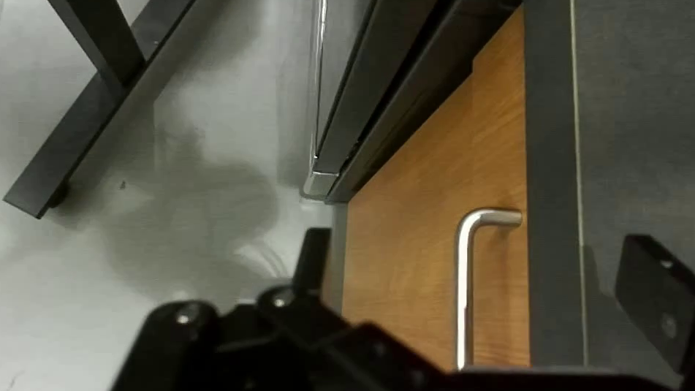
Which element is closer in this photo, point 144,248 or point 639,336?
point 639,336

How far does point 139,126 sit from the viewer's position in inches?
42.15

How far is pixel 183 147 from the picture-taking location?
42.24 inches

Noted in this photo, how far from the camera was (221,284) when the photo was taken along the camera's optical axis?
3.398 ft

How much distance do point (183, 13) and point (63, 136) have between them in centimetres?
31.5

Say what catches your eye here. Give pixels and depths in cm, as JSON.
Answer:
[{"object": "top drawer", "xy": [410, 232], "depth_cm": 52.7}, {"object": "handle", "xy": [465, 290], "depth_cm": 26.5}]

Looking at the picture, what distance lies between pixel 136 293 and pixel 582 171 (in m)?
0.98

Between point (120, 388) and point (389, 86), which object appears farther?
point (389, 86)

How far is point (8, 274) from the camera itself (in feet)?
3.28

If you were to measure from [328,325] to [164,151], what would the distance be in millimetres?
1031

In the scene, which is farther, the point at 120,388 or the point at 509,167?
the point at 509,167

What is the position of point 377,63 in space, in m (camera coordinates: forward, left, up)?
(0.413, -0.023, 0.102)

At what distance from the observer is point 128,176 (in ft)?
3.45

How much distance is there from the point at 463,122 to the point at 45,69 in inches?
38.15

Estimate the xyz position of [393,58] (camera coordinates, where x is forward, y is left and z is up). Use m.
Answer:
(0.399, -0.035, 0.102)

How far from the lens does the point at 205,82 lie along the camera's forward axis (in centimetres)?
109.9

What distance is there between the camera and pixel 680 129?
0.613 ft

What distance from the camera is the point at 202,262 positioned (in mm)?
1039
